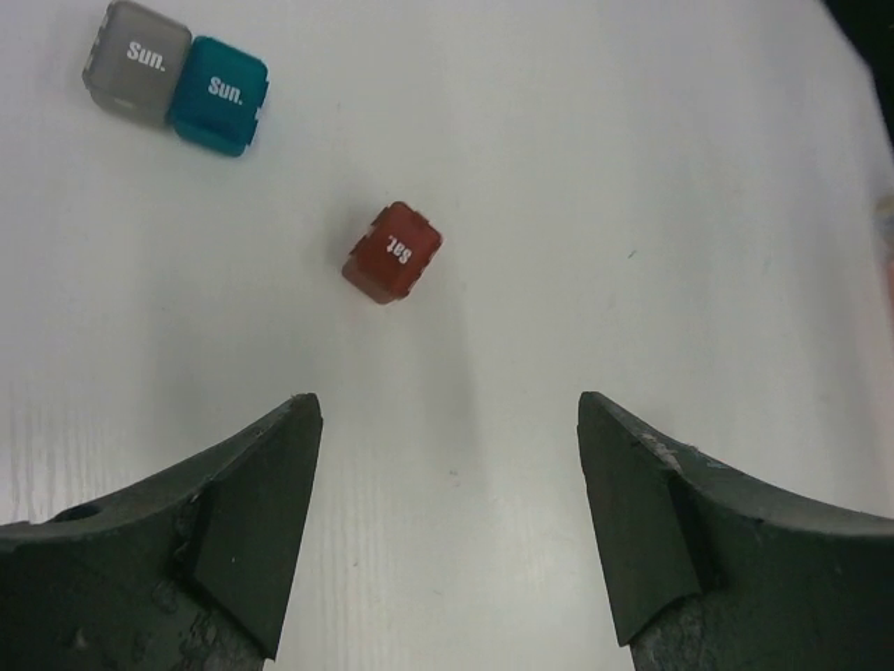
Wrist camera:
### The red box less wide than 1 centimeter? Reply YES or NO.
NO.

### Work out how long the red box is. Report lengths in centimetres. Roughly is fine.
Probably 4 centimeters.

